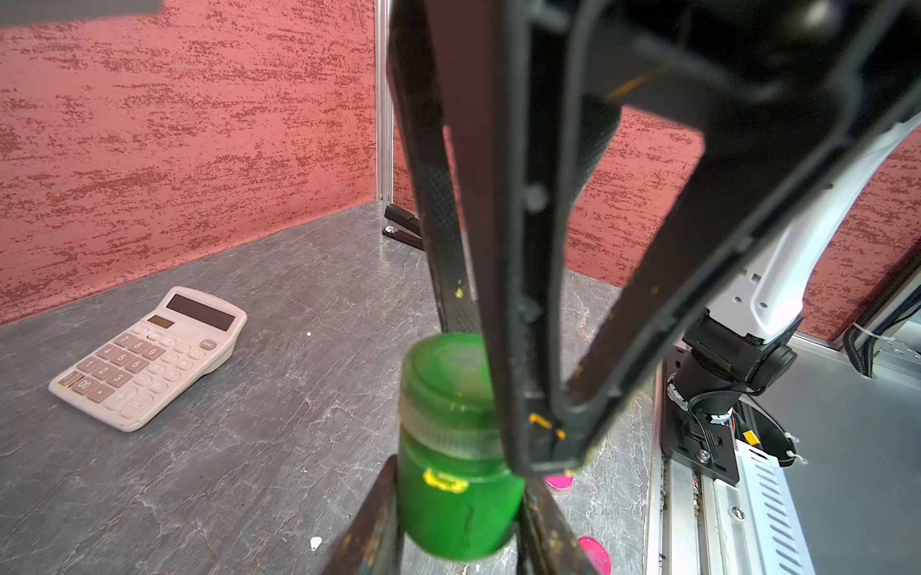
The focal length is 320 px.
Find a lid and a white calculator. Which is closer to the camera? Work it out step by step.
Lid: pixel (446, 388), depth ~ 6.6 cm
White calculator: pixel (123, 384), depth ~ 32.4 cm
Comparison: 6.6 < 32.4
Closer: lid
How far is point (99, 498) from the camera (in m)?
0.259
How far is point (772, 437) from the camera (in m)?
0.380
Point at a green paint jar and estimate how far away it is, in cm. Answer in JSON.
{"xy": [458, 488], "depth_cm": 6.5}
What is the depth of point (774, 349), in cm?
31.3
